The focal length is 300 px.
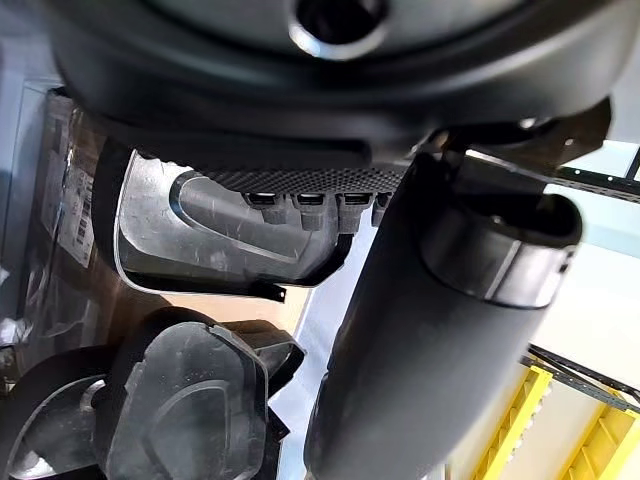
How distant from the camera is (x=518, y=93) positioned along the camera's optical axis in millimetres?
43

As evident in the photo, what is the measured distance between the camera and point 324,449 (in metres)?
0.08

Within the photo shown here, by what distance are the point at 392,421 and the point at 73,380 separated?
0.23 m

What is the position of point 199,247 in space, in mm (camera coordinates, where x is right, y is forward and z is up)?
(-121, 270, 6)

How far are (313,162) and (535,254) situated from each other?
0.140 feet

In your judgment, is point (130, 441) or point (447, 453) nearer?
point (447, 453)

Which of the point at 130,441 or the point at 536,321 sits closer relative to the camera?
the point at 536,321

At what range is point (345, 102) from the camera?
0.05 m

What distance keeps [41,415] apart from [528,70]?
0.29 metres

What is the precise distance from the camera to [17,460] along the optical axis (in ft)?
0.60

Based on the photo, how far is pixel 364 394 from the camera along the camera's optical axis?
0.07 meters

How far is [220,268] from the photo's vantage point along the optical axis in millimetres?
291

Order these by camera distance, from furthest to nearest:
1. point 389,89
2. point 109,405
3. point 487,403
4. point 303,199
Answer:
point 109,405 > point 303,199 > point 487,403 > point 389,89

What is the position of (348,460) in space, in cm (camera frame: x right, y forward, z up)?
(0.4, 8.1, -5.5)

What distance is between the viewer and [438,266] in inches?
2.16

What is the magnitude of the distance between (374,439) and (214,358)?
20.6cm

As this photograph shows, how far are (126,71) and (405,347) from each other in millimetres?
68

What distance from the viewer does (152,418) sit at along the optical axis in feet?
0.72

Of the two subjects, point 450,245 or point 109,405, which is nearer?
point 450,245

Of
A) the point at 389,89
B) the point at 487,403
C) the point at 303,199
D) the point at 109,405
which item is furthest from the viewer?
the point at 109,405

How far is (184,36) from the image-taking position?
41 mm

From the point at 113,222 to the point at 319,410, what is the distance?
0.591 ft

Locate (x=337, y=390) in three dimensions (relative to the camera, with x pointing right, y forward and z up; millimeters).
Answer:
(1, 77, -35)
